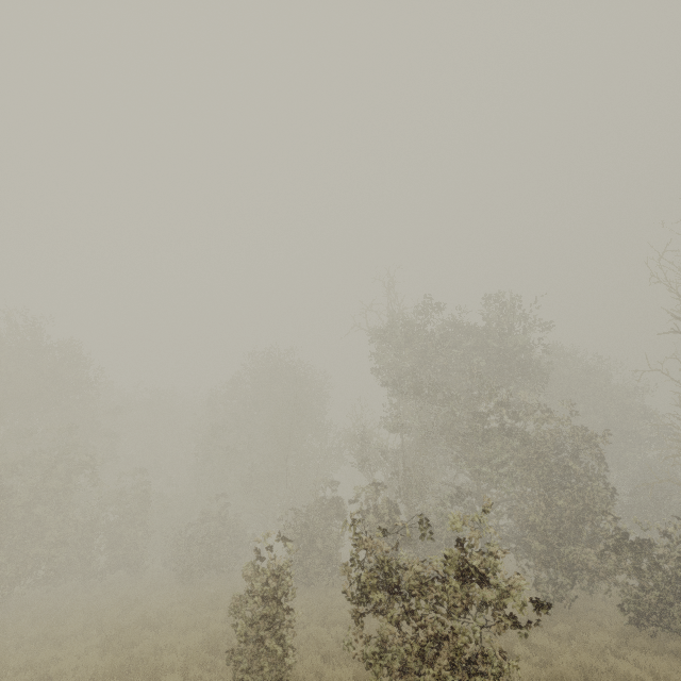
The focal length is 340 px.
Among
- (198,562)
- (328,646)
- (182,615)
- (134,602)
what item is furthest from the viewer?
(198,562)

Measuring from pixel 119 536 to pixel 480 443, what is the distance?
70.7 feet

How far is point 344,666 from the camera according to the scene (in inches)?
299

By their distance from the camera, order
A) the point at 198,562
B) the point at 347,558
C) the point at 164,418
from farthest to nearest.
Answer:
1. the point at 164,418
2. the point at 347,558
3. the point at 198,562

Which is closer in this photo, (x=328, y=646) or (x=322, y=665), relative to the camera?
(x=322, y=665)

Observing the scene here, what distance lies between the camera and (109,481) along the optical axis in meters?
29.8

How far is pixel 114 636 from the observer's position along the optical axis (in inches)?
408

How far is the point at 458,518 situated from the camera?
500 centimetres

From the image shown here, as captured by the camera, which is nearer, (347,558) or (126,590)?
(126,590)

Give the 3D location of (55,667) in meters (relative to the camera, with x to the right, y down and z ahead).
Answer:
(-6.82, 7.85, 8.16)

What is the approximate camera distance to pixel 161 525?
27531 mm

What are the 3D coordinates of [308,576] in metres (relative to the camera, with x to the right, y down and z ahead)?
(-1.54, 11.16, 16.12)

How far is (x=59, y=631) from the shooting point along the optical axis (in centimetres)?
1169

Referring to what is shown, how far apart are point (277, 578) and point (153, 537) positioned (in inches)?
994

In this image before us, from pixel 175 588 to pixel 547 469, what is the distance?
17796 mm

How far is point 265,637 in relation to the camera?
727cm

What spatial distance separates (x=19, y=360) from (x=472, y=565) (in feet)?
86.6

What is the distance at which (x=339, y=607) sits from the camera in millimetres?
13742

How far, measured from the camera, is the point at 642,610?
374 inches

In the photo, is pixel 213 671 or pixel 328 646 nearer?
pixel 213 671

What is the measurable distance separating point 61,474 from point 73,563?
17.1 feet

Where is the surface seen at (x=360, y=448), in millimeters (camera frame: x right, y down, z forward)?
(1187, 6512, 20531)

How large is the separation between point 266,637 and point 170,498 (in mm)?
25010
